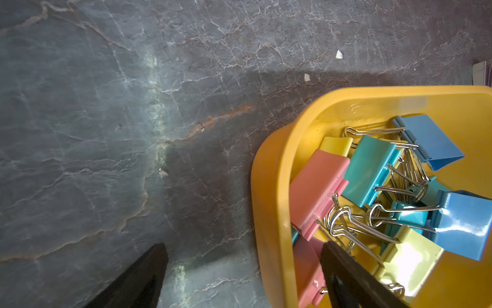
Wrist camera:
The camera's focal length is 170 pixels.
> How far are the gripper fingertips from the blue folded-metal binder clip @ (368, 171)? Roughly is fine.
11 cm
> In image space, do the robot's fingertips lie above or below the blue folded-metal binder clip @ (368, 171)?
below
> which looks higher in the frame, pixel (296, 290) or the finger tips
the finger tips
